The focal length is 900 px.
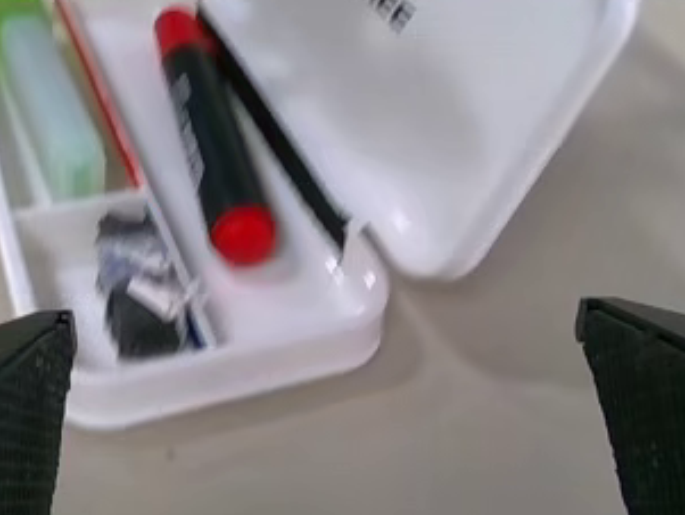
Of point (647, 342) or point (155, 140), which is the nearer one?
point (647, 342)

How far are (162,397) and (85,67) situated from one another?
0.130m

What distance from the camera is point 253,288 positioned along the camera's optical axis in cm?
22.8

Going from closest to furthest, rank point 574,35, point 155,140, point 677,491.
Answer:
point 677,491, point 574,35, point 155,140

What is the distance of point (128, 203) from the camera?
22.0 centimetres

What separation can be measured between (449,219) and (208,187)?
6.6 cm

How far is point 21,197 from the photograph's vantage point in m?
0.234

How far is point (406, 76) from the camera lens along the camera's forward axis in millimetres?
233

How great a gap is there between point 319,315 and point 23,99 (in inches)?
4.35

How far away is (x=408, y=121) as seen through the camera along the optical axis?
0.232 meters

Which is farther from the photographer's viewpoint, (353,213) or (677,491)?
(353,213)

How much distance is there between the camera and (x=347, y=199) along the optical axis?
24.2 centimetres

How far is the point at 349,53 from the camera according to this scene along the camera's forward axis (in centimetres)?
25.3

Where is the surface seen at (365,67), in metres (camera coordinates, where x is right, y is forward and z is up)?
(0.006, 0.247, 0.052)

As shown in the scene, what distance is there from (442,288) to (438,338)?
0.019 m

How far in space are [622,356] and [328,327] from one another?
0.116 meters

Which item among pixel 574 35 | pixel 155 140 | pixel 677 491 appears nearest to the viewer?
pixel 677 491

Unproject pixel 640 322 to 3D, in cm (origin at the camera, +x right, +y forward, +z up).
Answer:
(3.0, 9.5, -0.7)

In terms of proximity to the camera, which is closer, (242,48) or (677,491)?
(677,491)

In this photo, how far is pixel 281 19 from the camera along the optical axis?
0.281 m

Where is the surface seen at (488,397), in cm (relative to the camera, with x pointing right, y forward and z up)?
(3.4, 21.7, -3.3)

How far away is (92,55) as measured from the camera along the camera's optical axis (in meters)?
0.297

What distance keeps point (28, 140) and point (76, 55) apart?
4.8 cm
